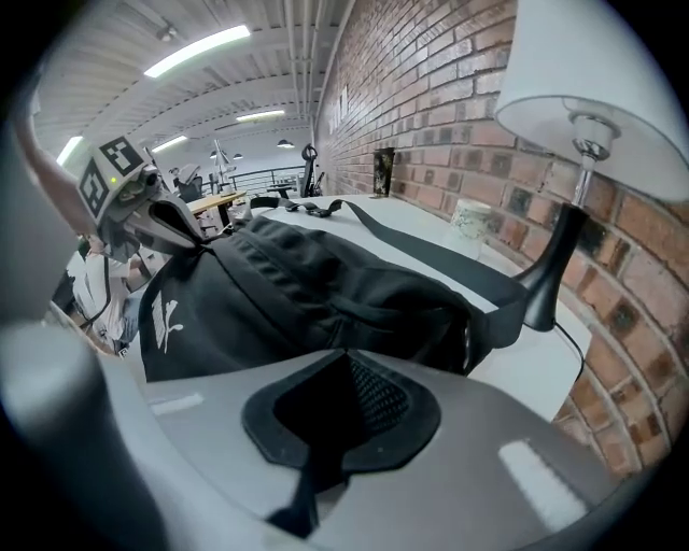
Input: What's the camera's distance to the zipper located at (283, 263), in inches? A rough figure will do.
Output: Depth: 6 inches.
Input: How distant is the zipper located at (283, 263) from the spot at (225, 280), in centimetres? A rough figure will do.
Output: Estimated: 5 centimetres.
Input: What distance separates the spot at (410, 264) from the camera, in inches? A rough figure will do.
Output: Depth: 9 inches.
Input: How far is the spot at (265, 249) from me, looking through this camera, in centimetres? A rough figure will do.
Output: 16 centimetres from the camera.
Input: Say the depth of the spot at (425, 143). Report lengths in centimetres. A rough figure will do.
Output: Roughly 40 centimetres from the viewpoint.
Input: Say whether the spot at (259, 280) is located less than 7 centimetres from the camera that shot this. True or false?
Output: False.
